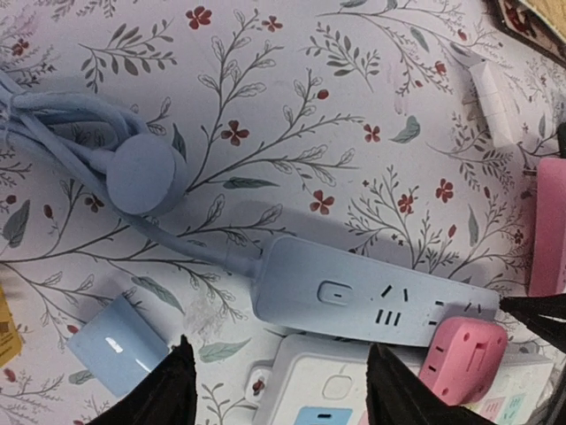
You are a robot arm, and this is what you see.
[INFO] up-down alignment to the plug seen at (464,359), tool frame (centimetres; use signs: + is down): 5.7
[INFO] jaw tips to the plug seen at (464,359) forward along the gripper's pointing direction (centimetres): 2.9
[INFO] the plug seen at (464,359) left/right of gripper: right
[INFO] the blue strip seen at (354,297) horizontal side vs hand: right
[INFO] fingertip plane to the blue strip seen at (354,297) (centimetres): 5.1
